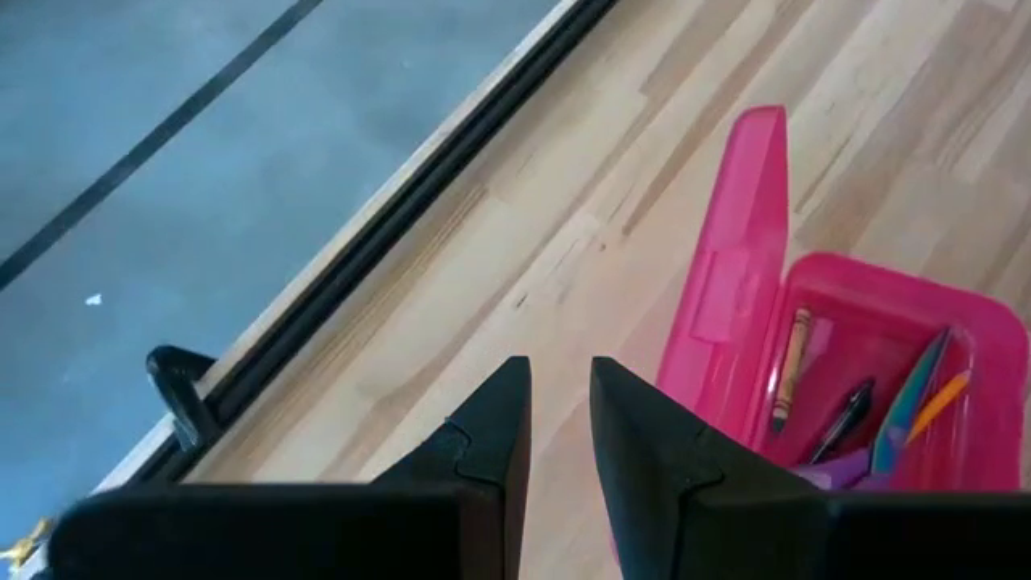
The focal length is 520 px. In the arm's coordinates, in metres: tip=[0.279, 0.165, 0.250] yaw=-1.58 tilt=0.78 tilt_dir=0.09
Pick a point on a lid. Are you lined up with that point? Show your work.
Lid: at (717, 335)
Going straight down, the gripper lands at: (573, 486)
Offset right in the image ≈ 0.062 m
Offset up in the image ≈ 0.047 m
Image right, in the arm's axes = (cos(yaw), sin(yaw)) = (cos(-1.58), sin(-1.58)) = (-0.009, -1.000)
Image up, in the arm's axes = (-sin(yaw), cos(yaw)) = (1.000, -0.009)
Move = offset right × image right + offset up × image up = 0.062 × (-0.009, -1.000) + 0.047 × (1.000, -0.009) = (0.046, -0.062) m
Goal = tip + move = (0.279, 0.165) + (0.046, -0.062) = (0.325, 0.103) m
Distance to move = √(0.046² + (-0.062)²) = 0.077 m
Lined up (within 0.02 m)? 0.077 ≥ 0.02, so no
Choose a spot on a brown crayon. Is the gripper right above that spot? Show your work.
Brown crayon: at (803, 316)
Going straight down, the gripper lands at: (573, 486)
Offset right in the image ≈ 0.163 m
Offset up in the image ≈ 0.109 m
Image right, in the arm's axes = (cos(yaw), sin(yaw)) = (cos(-1.58), sin(-1.58)) = (-0.009, -1.000)
Image up, in the arm's axes = (-sin(yaw), cos(yaw)) = (1.000, -0.009)
Move = offset right × image right + offset up × image up = 0.163 × (-0.009, -1.000) + 0.109 × (1.000, -0.009) = (0.108, -0.164) m
Goal = tip + move = (0.279, 0.165) + (0.108, -0.164) = (0.387, 0.001) m
Distance to move = √(0.108² + (-0.164)²) = 0.196 m
Lined up (within 0.02 m)? 0.196 ≥ 0.02, so no
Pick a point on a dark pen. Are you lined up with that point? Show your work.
Dark pen: at (857, 405)
Going straight down, the gripper lands at: (573, 486)
Offset right in the image ≈ 0.187 m
Offset up in the image ≈ 0.047 m
Image right, in the arm's axes = (cos(yaw), sin(yaw)) = (cos(-1.58), sin(-1.58)) = (-0.009, -1.000)
Image up, in the arm's axes = (-sin(yaw), cos(yaw)) = (1.000, -0.009)
Move = offset right × image right + offset up × image up = 0.187 × (-0.009, -1.000) + 0.047 × (1.000, -0.009) = (0.045, -0.187) m
Goal = tip + move = (0.279, 0.165) + (0.045, -0.187) = (0.324, -0.022) m
Distance to move = √(0.045² + (-0.187)²) = 0.192 m
Lined up (within 0.02 m)? 0.192 ≥ 0.02, so no
